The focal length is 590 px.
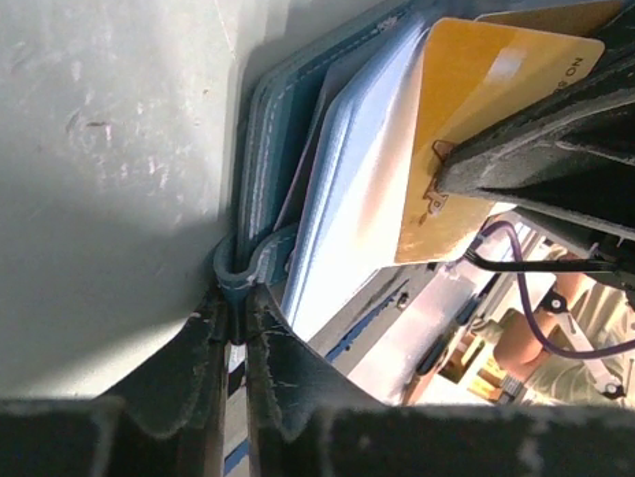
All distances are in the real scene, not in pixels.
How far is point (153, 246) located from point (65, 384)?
3.3 cm

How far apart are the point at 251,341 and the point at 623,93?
0.12 m

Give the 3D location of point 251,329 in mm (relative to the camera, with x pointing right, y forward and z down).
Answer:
(-13, 110, 17)

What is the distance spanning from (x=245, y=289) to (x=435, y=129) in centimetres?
7.6

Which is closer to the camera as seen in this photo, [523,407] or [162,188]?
[523,407]

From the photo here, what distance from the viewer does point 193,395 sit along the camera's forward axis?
78 millimetres

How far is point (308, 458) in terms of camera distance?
0.03 meters

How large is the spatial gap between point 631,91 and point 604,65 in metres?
0.01

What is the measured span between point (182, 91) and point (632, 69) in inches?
5.07

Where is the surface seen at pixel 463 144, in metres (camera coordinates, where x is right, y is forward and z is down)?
(0.042, 0.179, -0.028)

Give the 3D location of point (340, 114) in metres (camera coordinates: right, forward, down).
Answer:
(0.004, 0.120, -0.025)

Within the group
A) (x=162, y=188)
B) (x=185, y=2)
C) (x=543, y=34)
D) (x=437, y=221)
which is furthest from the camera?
(x=437, y=221)

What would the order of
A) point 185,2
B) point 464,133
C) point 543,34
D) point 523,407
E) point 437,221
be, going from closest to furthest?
point 523,407 → point 185,2 → point 543,34 → point 464,133 → point 437,221

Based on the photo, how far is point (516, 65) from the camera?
0.533 feet

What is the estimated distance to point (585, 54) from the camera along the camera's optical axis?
0.17m

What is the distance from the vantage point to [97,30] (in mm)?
72

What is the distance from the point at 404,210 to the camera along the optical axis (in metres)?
0.19

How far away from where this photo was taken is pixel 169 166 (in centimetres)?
10.1

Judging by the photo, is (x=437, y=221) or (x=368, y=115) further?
(x=437, y=221)

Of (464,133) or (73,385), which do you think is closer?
(73,385)

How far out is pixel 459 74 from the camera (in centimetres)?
15.9

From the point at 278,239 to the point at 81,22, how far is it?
0.07m

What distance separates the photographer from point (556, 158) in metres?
0.18
